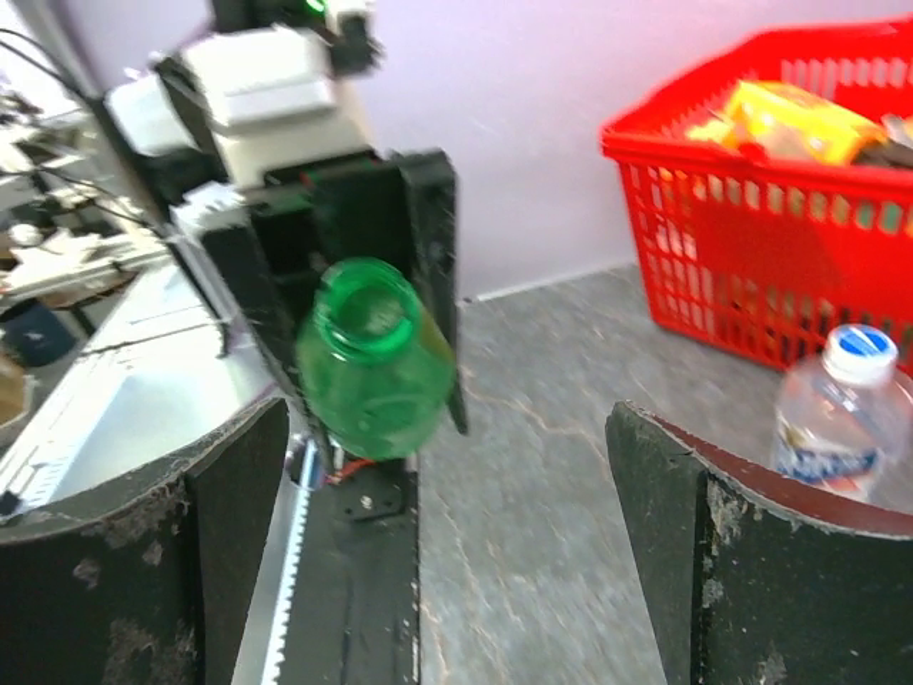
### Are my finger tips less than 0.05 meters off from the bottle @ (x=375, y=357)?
yes

